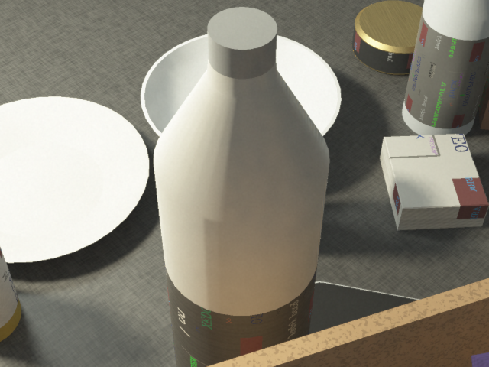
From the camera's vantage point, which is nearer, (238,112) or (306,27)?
(238,112)

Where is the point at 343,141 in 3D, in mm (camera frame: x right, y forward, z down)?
(91, 742, -38)

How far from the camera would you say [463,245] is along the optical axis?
26.04 inches

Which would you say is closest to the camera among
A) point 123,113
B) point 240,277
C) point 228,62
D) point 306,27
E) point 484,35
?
point 228,62

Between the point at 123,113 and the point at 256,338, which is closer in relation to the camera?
the point at 256,338

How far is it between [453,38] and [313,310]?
0.821ft

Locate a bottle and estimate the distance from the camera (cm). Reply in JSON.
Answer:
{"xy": [240, 200], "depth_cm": 37.1}

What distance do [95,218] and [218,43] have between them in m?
0.36

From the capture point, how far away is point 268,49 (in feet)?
1.12

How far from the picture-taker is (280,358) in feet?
1.12

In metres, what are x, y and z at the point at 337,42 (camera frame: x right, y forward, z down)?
(0.097, 0.840, -0.147)

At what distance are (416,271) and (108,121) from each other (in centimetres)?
30.1

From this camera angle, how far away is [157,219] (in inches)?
26.71

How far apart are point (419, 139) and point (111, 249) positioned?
11.05 inches

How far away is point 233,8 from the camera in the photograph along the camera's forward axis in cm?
35.6

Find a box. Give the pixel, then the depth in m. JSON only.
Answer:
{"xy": [432, 182], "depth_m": 0.670}

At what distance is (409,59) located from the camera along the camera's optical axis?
2.580 ft

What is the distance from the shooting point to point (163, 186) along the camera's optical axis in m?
0.39

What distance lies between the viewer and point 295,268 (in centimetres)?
41.8
